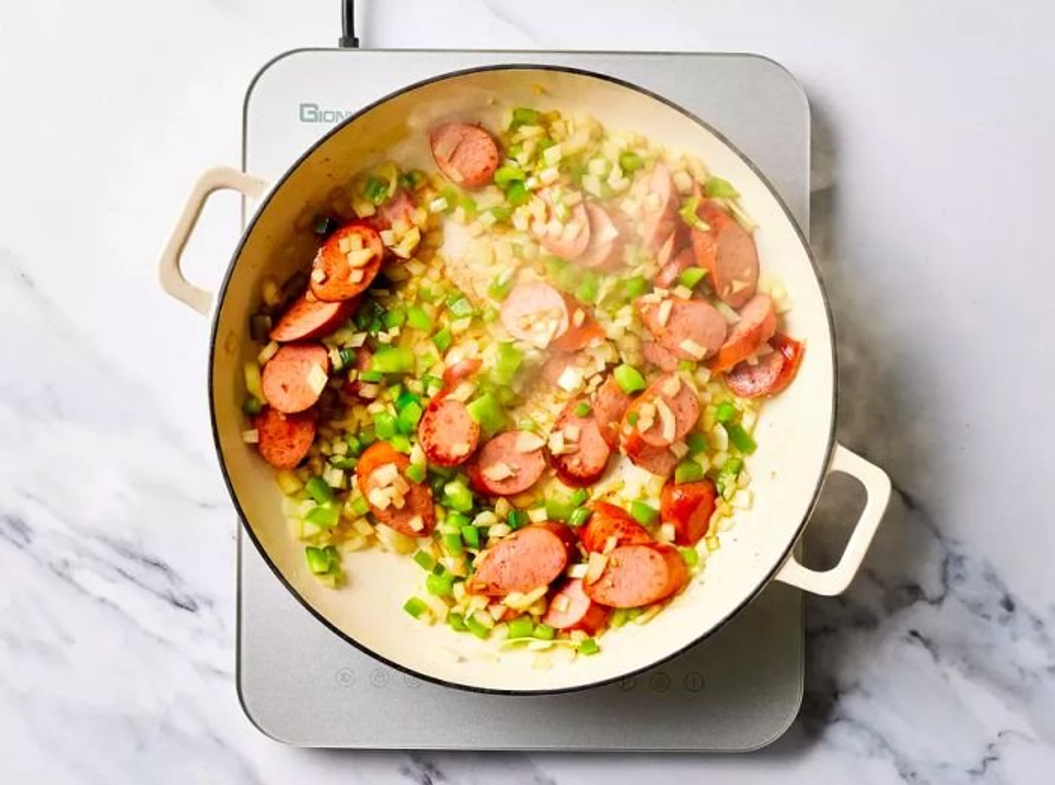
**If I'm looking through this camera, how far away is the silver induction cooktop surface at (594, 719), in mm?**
945 mm.

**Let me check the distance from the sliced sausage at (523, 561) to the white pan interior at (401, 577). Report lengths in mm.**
64 mm.

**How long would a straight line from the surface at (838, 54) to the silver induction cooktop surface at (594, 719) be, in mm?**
366 mm.

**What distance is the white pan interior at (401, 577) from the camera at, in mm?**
940 mm.

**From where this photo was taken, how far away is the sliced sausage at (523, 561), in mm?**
926 mm.

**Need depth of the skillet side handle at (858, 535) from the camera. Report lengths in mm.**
873 mm.

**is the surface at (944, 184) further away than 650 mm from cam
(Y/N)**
Y.

